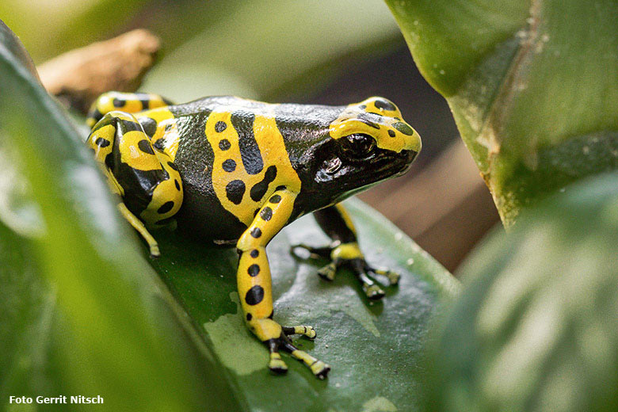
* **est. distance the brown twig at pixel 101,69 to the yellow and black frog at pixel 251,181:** 5 centimeters
